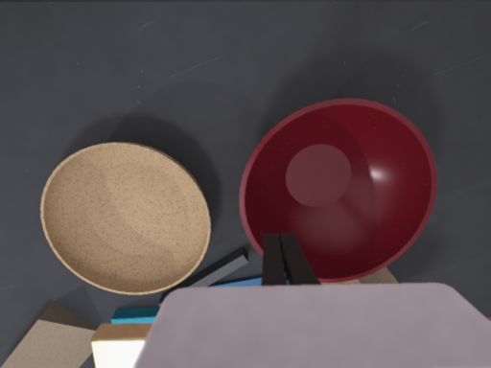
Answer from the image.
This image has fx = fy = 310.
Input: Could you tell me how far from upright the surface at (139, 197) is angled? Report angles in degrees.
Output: 90
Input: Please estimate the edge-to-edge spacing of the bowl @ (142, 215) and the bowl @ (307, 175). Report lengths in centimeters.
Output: 3.4
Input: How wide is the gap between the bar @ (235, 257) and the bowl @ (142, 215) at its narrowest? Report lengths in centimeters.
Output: 2.3
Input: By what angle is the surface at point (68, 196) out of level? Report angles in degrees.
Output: 42
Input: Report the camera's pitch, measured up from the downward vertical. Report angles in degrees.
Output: 19
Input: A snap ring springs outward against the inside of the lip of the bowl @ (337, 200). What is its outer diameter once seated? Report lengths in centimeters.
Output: 14.2
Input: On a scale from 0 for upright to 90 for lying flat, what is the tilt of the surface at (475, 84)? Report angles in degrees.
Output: 90
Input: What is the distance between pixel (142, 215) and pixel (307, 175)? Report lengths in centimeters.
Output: 16.3
